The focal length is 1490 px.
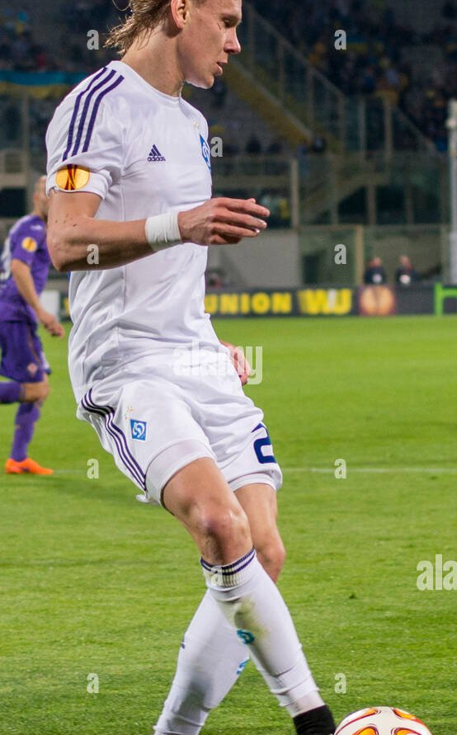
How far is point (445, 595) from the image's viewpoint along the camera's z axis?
6.51 metres

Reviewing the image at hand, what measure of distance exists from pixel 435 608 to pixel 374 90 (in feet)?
112

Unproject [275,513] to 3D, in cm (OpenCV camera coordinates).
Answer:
(12, 38, 386)

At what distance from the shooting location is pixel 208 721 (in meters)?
4.57

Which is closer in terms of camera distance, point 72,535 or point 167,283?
point 167,283

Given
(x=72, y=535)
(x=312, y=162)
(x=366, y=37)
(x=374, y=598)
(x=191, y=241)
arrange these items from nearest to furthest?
(x=191, y=241) → (x=374, y=598) → (x=72, y=535) → (x=312, y=162) → (x=366, y=37)

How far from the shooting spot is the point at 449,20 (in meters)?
42.7

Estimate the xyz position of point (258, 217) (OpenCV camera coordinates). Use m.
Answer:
(0.07, -0.35, 3.52)

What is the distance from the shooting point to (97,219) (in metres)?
3.68

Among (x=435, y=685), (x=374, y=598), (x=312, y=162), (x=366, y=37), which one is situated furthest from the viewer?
(x=366, y=37)

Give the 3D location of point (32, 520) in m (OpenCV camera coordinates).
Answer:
(-1.16, 0.90, 8.77)

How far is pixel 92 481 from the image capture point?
10541 millimetres

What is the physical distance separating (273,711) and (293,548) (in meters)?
3.05

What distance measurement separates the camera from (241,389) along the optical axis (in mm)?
3912

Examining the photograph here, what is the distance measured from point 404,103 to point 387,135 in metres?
4.92

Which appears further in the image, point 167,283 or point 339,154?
point 339,154

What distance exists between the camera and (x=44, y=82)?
36824mm

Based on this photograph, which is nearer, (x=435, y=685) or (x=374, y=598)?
(x=435, y=685)

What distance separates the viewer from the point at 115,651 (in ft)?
18.0

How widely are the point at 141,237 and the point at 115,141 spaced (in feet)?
1.19

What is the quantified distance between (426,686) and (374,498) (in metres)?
4.53

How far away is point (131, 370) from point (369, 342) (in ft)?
69.3

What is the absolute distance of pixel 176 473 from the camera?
3.63 meters
